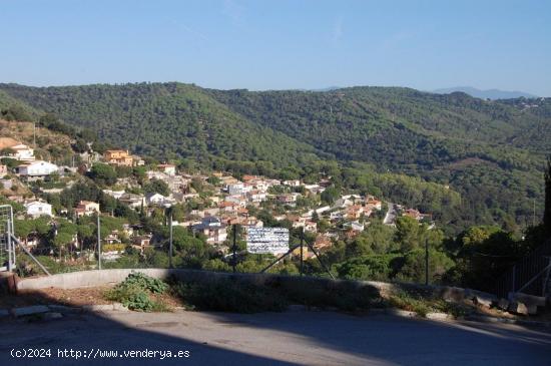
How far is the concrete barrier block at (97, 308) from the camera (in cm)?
716.4
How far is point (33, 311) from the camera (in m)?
6.65
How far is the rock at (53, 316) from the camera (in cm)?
661.3
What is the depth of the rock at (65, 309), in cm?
693.4
